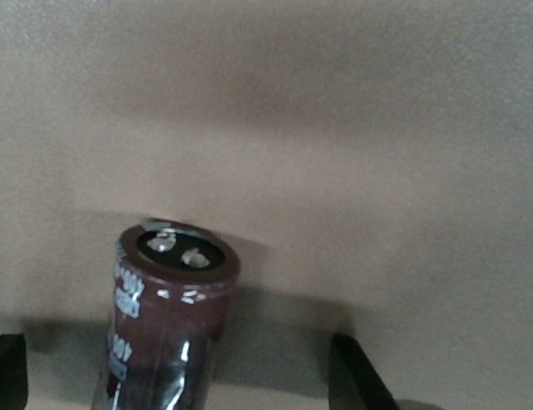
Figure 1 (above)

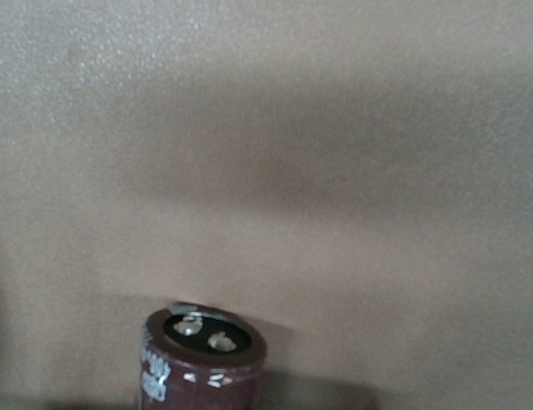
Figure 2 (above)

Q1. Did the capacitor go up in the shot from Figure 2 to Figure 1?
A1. Yes

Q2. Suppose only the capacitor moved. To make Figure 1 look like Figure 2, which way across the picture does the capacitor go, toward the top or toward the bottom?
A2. Toward the bottom

